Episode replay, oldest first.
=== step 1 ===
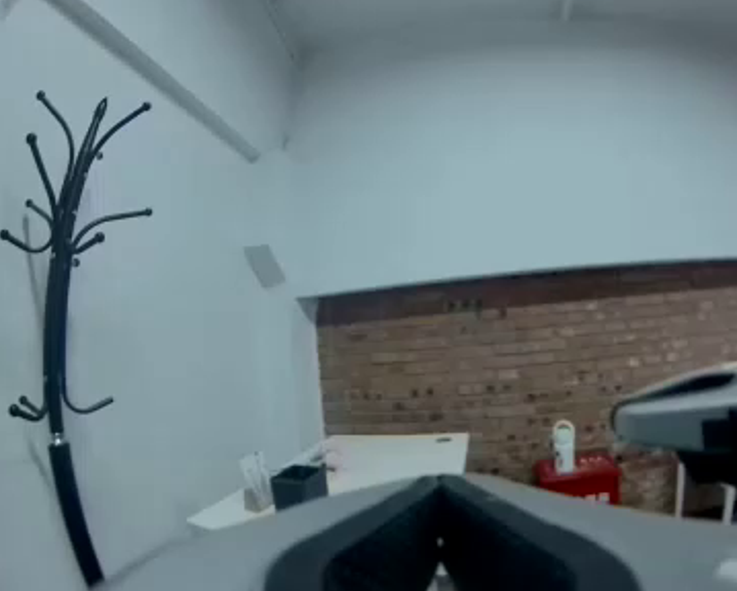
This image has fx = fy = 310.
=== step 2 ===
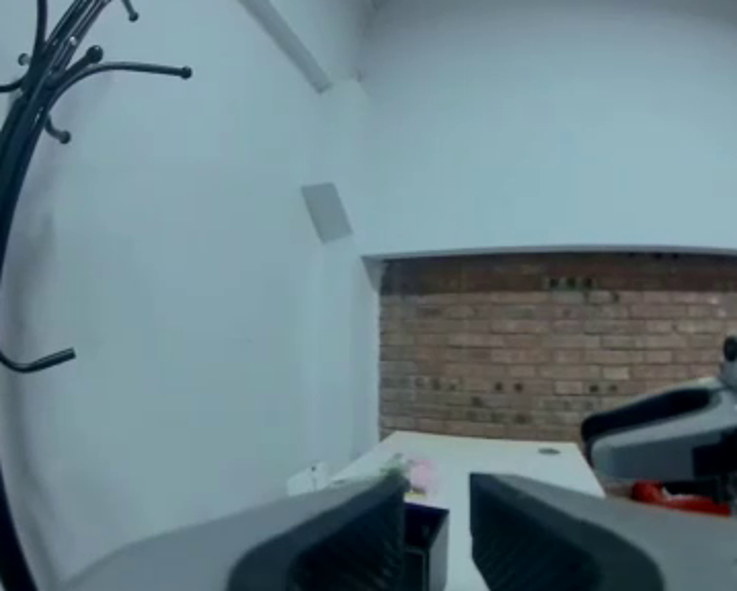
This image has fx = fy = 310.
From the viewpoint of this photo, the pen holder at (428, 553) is 0.8 feet away.
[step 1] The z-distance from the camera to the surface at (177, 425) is 3.2 feet.
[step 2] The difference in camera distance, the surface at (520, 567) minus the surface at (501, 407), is -3.3 feet.
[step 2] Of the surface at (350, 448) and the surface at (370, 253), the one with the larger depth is the surface at (370, 253).
